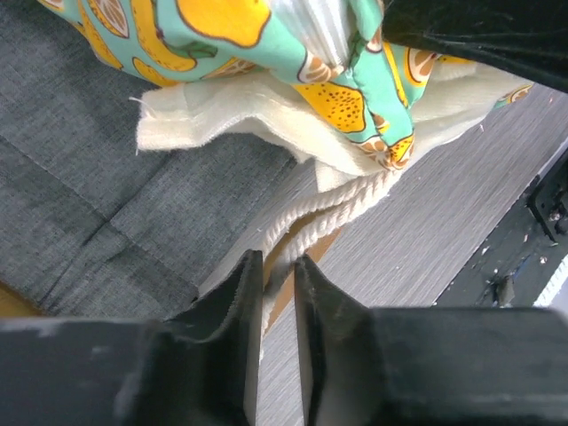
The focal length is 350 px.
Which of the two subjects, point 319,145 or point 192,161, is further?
point 192,161

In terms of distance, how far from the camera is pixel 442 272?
14.00 inches

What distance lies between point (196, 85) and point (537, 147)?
46.5 centimetres

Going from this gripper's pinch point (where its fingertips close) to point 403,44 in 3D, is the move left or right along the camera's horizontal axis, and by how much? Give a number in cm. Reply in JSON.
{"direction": "right", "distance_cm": 3.5}

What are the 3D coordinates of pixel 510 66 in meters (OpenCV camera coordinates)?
(0.057, -0.038, 0.087)

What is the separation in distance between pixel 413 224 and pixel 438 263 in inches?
2.03

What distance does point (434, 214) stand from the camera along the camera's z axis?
35.4cm

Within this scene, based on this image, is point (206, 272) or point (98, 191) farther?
point (206, 272)

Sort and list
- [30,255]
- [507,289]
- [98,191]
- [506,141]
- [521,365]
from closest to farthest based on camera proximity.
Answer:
[521,365], [30,255], [98,191], [507,289], [506,141]

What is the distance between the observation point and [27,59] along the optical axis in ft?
0.555

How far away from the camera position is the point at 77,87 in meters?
0.177

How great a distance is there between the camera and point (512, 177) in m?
0.403

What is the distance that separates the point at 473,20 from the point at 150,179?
0.161m

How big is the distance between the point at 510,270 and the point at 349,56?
1.334ft

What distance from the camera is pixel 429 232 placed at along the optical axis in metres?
0.351

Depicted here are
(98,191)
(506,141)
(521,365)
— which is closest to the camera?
(521,365)

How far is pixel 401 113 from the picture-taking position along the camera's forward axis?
0.325ft

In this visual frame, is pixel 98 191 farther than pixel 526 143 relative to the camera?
No

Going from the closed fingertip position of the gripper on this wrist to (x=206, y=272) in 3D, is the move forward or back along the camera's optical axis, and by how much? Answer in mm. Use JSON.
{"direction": "forward", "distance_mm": 49}

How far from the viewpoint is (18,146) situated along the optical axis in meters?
0.163

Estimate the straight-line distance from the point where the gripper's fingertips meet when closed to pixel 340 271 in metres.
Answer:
0.172

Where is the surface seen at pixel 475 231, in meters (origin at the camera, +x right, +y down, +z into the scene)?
(0.207, 0.018, 0.376)

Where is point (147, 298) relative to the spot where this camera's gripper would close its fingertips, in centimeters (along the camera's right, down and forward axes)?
(-6.6, 2.4, 2.7)

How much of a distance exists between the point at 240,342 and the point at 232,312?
0.61 inches

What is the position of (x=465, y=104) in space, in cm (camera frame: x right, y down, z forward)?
(6.1, -3.7, 11.7)

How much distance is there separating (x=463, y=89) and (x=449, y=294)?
295 millimetres

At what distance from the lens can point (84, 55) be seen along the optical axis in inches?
7.04
